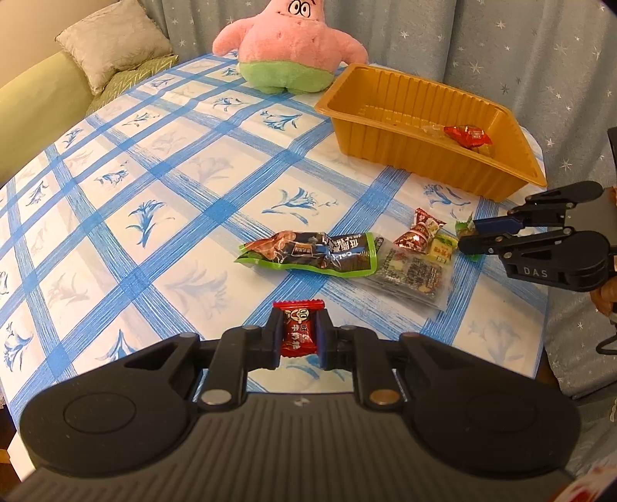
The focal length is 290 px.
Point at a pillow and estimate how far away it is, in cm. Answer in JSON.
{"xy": [112, 39], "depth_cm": 77.0}
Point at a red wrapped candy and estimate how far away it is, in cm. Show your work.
Location: (296, 334)
Edge pixels: (298, 300), (301, 356)
Span in the image = √((301 − 298)² + (356 − 300)²) = 56 px
True span ≈ 3.0 cm
Distance from the camera = focal length × true span / span in the image = 290 × 3.0 / 56 = 15.5 cm
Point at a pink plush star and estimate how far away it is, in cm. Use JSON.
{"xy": [287, 46], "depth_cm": 34.6}
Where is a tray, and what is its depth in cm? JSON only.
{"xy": [405, 158], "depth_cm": 30.1}
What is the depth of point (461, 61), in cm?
50.2
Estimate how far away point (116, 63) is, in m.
0.816
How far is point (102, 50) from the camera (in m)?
0.757
